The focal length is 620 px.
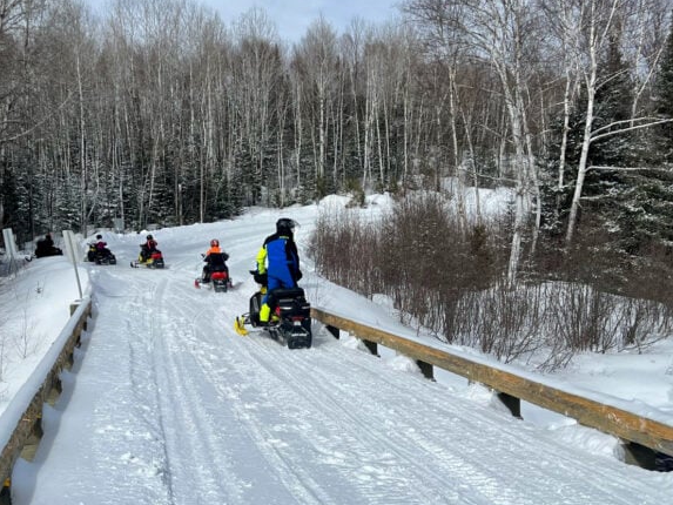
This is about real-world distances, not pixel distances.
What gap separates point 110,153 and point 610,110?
3917 centimetres

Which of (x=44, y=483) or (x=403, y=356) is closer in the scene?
(x=44, y=483)

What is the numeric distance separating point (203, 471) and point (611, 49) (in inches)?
852

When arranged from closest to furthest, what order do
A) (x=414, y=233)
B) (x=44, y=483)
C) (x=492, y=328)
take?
(x=44, y=483)
(x=492, y=328)
(x=414, y=233)

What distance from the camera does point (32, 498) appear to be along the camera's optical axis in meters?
4.13

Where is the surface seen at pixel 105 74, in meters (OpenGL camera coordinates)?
(-19.38, 14.90, -49.59)

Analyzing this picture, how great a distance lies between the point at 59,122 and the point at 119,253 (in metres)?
19.4

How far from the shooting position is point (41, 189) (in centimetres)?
4657

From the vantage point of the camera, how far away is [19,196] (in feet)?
139

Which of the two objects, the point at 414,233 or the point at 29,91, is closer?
the point at 414,233

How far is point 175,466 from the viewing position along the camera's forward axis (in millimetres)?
4795

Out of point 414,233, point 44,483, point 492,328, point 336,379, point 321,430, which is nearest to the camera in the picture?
point 44,483

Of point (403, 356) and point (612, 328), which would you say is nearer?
point (403, 356)

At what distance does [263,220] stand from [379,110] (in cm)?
1649

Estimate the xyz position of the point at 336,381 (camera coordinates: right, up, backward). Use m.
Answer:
(-0.02, -1.59, -7.69)

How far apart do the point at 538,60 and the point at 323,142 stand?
29951mm

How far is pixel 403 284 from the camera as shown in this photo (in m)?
16.3

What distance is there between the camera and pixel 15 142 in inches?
1455

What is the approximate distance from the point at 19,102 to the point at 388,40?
3725 centimetres

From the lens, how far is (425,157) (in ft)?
151

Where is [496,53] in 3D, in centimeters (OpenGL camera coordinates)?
(479, 609, -1962)

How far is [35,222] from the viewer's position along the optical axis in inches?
1811

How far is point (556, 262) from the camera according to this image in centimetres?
1659
